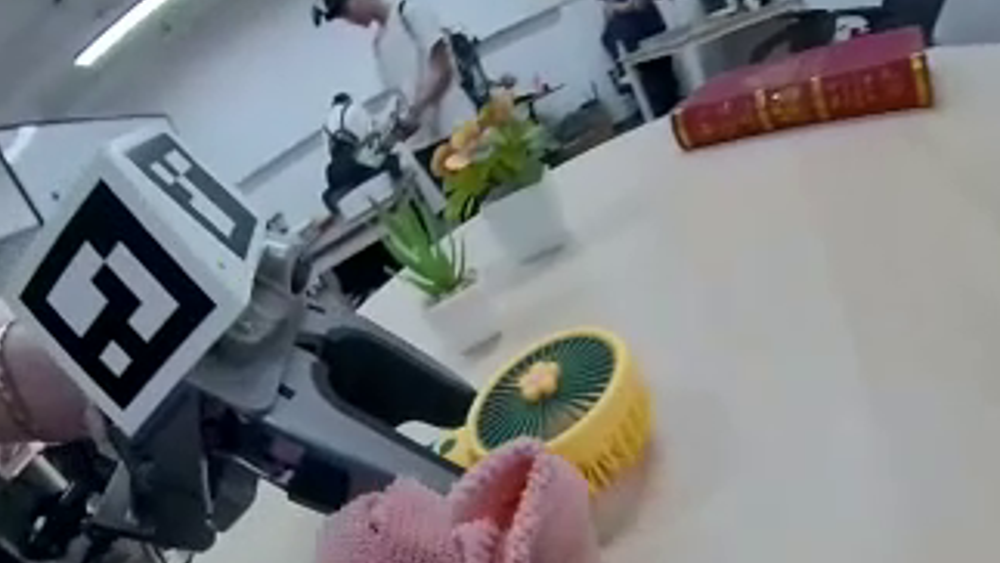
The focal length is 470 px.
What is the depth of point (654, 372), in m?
0.231
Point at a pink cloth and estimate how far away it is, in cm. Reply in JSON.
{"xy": [512, 515], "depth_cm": 10.2}
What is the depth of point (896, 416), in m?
0.141
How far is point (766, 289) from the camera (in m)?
0.237
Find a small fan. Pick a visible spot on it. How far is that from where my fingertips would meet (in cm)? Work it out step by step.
Where the fingertips would meet: pixel (467, 561), depth ≈ 10.7 cm
Small fan: pixel (574, 394), depth ≈ 18.9 cm
Ahead = object depth - fingertip depth = 18.9 - 10.7 = 8.2 cm
Right of the fingertips ≈ 3.9 cm
Down from the fingertips ≈ -3.1 cm
Total distance = sqrt(ahead^2 + right^2 + down^2) = sqrt(8.2^2 + 3.9^2 + (-3.1)^2) = 9.6 cm
